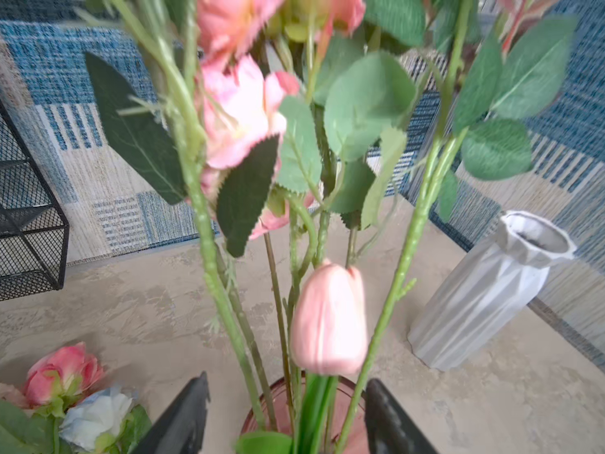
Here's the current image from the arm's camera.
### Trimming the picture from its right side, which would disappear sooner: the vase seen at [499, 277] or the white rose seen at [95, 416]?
the vase

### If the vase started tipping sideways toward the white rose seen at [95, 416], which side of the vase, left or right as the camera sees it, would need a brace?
left

